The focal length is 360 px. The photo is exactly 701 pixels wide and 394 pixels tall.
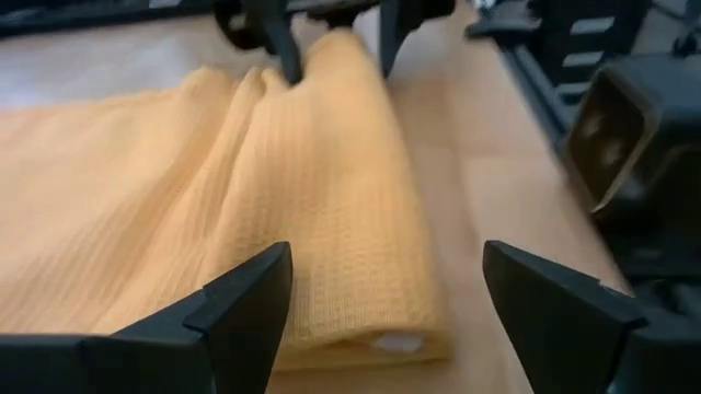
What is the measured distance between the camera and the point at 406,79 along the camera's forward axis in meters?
0.26

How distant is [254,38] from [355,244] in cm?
25.2

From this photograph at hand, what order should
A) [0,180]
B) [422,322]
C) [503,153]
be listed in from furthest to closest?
[0,180] > [503,153] > [422,322]

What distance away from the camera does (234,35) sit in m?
0.30

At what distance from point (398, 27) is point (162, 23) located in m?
0.41

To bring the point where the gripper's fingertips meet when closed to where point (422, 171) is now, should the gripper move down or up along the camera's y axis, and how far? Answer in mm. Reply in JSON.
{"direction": "up", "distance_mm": 33}

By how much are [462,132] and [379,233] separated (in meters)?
0.10

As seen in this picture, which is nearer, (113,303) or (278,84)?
(113,303)

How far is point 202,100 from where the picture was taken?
0.821ft

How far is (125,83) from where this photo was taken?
33.1cm

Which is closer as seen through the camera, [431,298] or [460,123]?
[431,298]

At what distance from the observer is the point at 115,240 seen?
0.16m

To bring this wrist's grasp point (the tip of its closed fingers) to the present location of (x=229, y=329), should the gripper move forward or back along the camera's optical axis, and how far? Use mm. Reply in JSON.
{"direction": "back", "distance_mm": 43}

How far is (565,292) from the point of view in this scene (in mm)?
70

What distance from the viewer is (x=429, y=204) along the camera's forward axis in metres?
0.16

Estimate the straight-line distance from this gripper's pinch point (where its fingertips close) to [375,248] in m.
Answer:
0.01

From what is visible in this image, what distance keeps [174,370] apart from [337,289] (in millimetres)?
68

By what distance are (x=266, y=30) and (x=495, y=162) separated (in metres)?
0.19

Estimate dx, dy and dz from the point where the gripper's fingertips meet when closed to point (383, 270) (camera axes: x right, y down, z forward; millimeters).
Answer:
(0, 4, 6)

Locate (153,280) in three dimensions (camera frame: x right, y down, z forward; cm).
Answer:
(-8.1, 3.3, 14.2)

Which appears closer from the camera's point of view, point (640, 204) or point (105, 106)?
point (640, 204)

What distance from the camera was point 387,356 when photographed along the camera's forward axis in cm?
11.0

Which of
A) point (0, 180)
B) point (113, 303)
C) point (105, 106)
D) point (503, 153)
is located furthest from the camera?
point (105, 106)

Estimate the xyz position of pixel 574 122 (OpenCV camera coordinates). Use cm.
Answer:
(8.9, -3.1, 14.1)

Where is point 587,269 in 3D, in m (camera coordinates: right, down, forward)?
(0.083, 0.025, 0.125)

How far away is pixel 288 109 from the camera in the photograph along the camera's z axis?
0.588 feet

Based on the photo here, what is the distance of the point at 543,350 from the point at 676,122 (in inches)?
3.07
